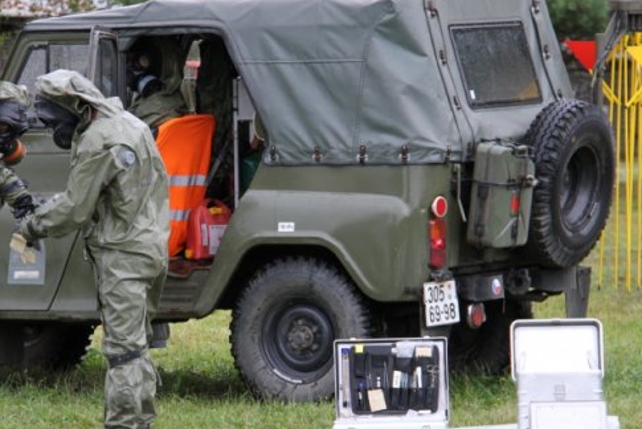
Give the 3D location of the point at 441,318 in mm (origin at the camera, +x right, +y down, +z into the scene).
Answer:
(622, 536, 17576)

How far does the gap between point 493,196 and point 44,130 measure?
3.00m

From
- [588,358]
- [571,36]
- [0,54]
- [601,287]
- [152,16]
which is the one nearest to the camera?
[588,358]

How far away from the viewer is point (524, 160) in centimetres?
1783

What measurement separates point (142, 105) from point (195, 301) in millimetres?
1207

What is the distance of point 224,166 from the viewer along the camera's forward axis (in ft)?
64.4

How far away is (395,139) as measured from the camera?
58.2 ft

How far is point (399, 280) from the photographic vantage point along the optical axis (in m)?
17.6

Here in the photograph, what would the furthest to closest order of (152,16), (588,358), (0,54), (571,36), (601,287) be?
(0,54)
(571,36)
(601,287)
(152,16)
(588,358)

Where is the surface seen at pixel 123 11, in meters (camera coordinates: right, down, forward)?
(-1.11, -1.14, 19.15)

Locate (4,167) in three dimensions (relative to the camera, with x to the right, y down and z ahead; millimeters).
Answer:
(-1549, -230, 16630)

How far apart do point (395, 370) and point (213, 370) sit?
18.9 ft

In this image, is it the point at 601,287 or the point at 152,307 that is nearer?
the point at 152,307

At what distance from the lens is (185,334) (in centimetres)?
2521

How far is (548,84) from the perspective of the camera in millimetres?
19810

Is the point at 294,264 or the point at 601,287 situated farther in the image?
the point at 601,287

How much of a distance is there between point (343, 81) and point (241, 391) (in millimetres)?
2568

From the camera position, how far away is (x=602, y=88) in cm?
2513

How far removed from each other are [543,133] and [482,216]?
870mm

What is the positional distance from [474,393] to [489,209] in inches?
84.2

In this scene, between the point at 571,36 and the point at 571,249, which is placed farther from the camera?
the point at 571,36

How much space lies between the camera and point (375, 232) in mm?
17620

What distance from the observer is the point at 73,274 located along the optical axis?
19.0m
